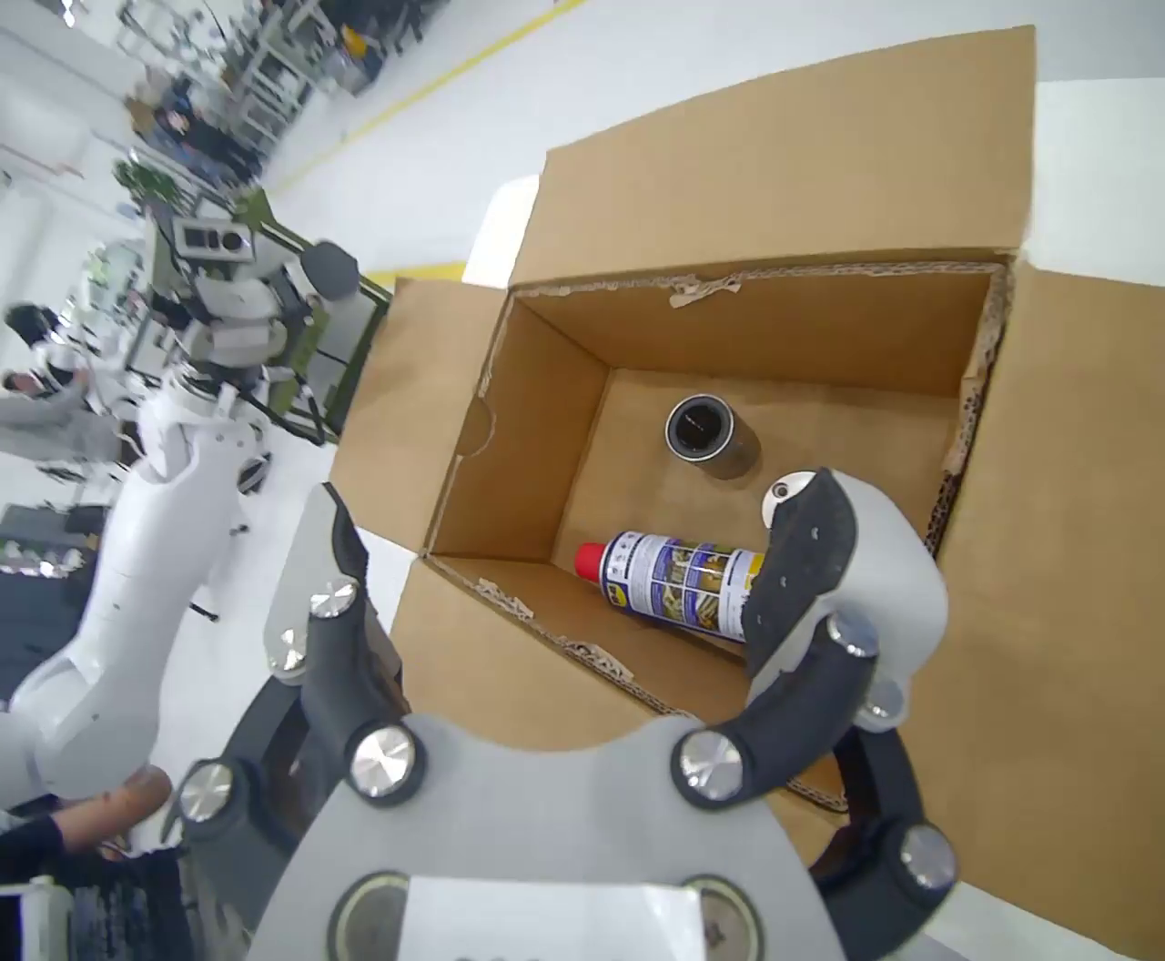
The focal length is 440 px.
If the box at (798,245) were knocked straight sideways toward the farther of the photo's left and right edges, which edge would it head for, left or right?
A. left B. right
A
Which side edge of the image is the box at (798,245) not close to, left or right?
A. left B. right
A
